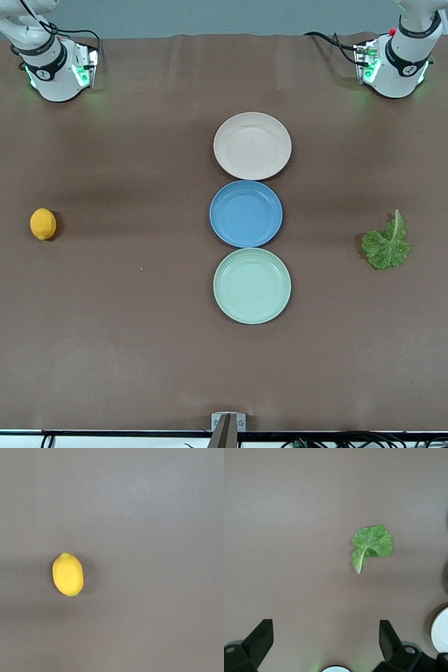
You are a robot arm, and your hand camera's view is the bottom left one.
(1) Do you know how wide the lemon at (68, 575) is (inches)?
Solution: Approximately 2.4 in
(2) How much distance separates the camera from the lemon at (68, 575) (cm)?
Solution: Approximately 55.1 cm
